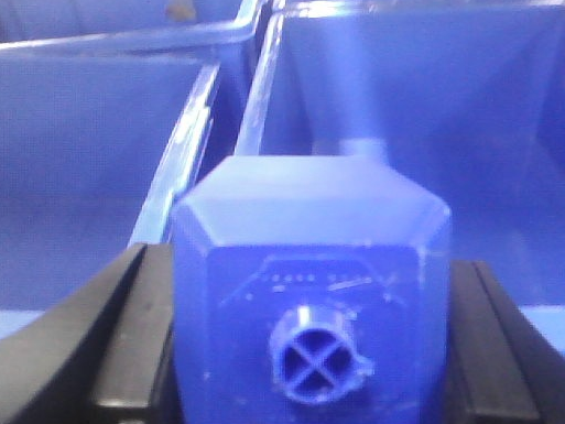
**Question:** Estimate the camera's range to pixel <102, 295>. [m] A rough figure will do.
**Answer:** 0.09 metres

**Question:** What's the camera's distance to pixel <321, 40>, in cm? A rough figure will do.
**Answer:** 63 centimetres

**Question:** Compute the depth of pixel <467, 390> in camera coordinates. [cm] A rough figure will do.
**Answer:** 8 centimetres

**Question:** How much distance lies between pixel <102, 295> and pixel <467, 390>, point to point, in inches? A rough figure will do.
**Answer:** 2 inches

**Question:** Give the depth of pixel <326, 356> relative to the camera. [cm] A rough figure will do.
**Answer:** 8 centimetres

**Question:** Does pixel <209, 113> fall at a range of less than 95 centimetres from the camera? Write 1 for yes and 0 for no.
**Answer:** 1

